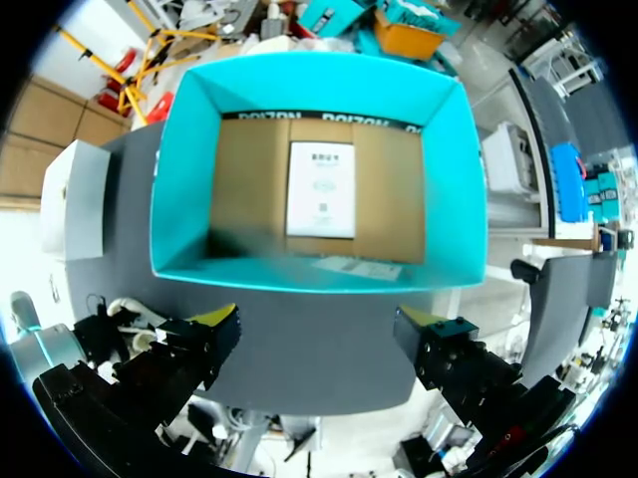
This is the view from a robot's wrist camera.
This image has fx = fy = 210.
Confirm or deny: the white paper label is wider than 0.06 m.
yes
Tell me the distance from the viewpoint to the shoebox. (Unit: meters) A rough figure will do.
0.35 m
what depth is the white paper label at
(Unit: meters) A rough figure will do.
0.35 m
